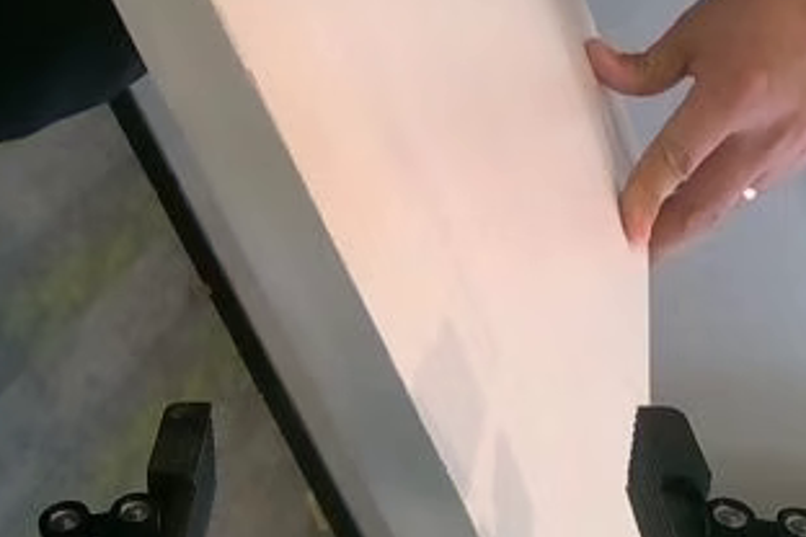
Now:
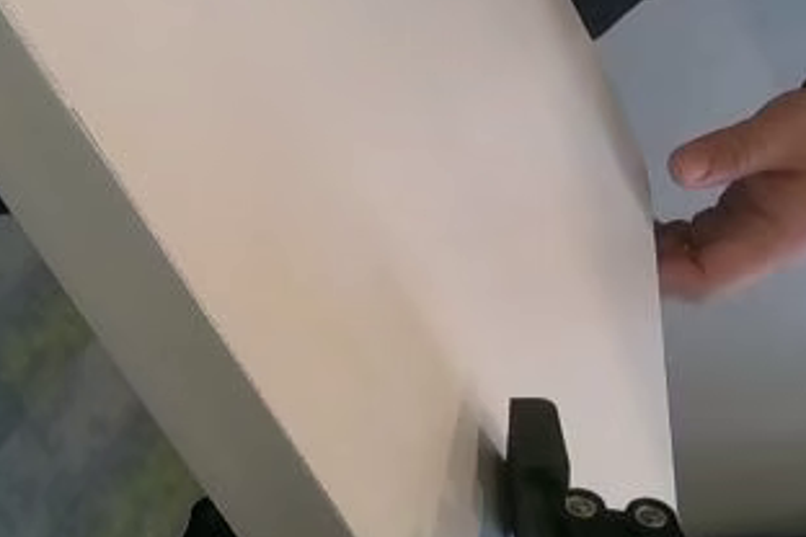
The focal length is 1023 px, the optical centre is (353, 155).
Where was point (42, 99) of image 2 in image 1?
[219, 49]
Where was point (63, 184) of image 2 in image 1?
[225, 114]
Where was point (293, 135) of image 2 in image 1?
[378, 100]
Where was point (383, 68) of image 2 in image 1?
[442, 55]
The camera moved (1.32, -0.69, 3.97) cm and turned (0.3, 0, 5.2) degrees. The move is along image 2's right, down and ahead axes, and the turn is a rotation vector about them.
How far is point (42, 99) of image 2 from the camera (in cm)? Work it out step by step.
In image 1: (219, 49)
Lens distortion: small
Corrected for the turn = (219, 49) rotated by (-0.3, 0, -5.2) degrees = (210, 67)
Shift in x = 210 - 42 = 168 px
Pixels from centre = 210 - 353 = -143 px
Depth = (focal length · move right - pixels from centre · move ahead) / shift = (1023 · 1.32 - (-143) · 3.97) / 168 = (1350.36 - (-567.71)) / 168 = 1918.07 / 168 = 11.4 cm
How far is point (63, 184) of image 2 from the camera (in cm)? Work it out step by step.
In image 1: (225, 114)
Lens distortion: small
Corrected for the turn = (225, 114) rotated by (-0.3, 0, -5.2) degrees = (222, 131)
Shift in x = 222 - 63 = 159 px
Pixels from centre = 222 - 353 = -131 px
Depth = (focal length · move right - pixels from centre · move ahead) / shift = (1023 · 1.32 - (-131) · 3.97) / 159 = (1350.36 - (-520.07)) / 159 = 1870.43 / 159 = 11.8 cm
